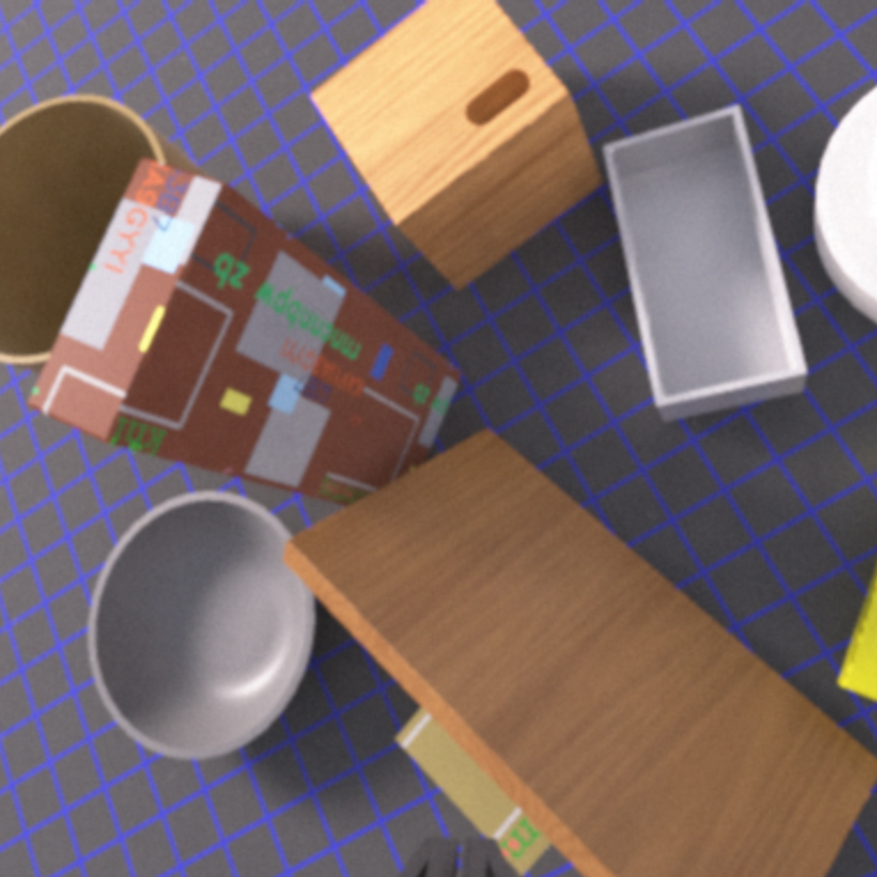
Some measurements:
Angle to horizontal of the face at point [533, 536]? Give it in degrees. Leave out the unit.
47
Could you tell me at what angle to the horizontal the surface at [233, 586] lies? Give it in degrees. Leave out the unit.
0
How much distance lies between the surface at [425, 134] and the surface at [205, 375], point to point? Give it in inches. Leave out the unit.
5
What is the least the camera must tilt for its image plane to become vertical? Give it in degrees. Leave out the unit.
66
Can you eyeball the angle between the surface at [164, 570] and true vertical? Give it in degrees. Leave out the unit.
45
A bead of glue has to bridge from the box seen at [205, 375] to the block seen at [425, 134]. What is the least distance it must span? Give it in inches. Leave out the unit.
1
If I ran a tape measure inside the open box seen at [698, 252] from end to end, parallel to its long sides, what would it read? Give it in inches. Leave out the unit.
4
